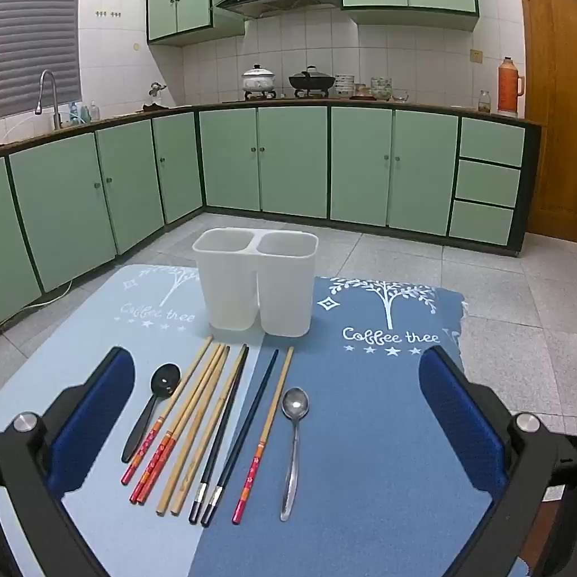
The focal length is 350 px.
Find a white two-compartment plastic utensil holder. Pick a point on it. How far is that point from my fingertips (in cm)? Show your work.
Where the fingertips would meet: at (280, 349), depth ≈ 12.9 cm
White two-compartment plastic utensil holder: at (249, 271), depth ≈ 42.5 cm
Forward = object depth − fingertip depth = 42.5 − 12.9 = 29.6 cm
Right of the fingertips ≈ -3.6 cm
Down from the fingertips ≈ -1.6 cm
Total distance = √(forward² + right² + down²) = √(29.6² + (-3.6)² + (-1.6)²) = 29.9 cm
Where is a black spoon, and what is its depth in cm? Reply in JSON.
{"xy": [165, 380], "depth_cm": 36.6}
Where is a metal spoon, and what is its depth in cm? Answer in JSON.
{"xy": [296, 403], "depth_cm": 34.4}
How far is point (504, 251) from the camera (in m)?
1.708
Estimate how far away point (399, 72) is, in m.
2.028
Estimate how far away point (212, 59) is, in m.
2.558
